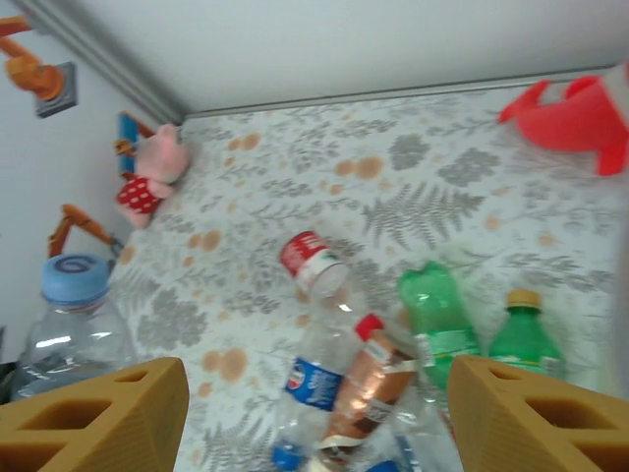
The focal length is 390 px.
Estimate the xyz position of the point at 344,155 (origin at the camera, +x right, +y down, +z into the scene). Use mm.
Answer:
(45, -123, 601)

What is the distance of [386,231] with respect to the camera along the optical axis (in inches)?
20.17

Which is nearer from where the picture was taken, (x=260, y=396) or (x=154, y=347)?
(x=260, y=396)

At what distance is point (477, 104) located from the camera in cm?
52.8

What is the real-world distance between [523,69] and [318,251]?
39.7cm

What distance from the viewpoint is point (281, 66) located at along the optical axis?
69.9cm

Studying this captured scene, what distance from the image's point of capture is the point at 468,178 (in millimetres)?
489

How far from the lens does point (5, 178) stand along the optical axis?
0.660 meters

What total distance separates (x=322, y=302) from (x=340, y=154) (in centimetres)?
23.6

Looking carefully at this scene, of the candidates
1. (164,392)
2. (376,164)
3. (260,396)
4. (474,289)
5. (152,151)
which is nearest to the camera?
(164,392)

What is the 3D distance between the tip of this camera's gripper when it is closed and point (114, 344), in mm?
181

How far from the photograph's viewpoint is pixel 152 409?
0.076 metres

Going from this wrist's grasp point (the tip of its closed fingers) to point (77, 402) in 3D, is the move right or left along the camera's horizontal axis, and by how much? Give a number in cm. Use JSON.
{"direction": "left", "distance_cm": 4.5}

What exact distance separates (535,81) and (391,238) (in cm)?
28.2

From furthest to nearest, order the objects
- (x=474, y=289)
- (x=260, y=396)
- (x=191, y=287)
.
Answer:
1. (x=191, y=287)
2. (x=260, y=396)
3. (x=474, y=289)

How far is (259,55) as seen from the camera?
68.9 cm

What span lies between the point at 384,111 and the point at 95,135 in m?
0.583

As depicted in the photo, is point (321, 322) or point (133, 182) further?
point (133, 182)

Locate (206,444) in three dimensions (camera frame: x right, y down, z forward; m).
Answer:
(-0.143, 0.275, 0.504)

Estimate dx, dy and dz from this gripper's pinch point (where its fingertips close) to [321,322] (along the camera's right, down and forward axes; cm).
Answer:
(0.8, 7.8, 40.7)

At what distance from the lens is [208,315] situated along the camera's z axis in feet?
1.955

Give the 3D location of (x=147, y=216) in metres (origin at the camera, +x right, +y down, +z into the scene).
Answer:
(-0.328, -0.036, 0.754)

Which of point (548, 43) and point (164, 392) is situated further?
point (548, 43)

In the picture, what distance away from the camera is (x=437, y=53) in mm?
569

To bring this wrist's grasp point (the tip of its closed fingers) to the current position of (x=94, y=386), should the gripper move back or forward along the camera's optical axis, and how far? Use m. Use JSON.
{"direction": "back", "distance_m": 0.018}

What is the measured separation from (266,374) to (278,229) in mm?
213

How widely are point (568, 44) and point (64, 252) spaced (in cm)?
90.3
